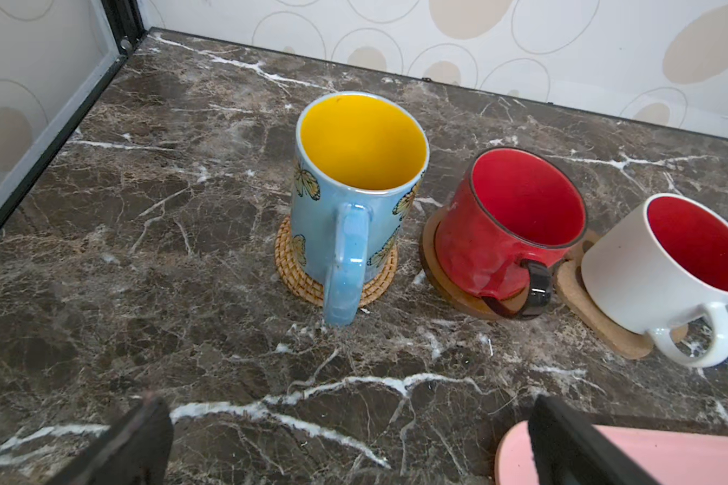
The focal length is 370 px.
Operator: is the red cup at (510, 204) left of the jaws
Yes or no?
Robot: no
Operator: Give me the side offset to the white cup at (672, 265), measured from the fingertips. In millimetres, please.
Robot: right: 228
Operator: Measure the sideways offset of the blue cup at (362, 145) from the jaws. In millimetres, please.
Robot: right: 11
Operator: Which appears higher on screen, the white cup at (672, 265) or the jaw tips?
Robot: the white cup at (672, 265)
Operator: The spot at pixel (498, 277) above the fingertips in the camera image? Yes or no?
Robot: yes
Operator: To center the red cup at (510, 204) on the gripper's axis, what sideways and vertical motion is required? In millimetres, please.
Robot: right: 142 and down: 51
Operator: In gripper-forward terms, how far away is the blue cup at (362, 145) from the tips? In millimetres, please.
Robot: 198
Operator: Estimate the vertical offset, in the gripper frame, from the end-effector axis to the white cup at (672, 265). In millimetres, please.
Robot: down: 59
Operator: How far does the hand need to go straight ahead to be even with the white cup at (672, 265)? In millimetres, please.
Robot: 149
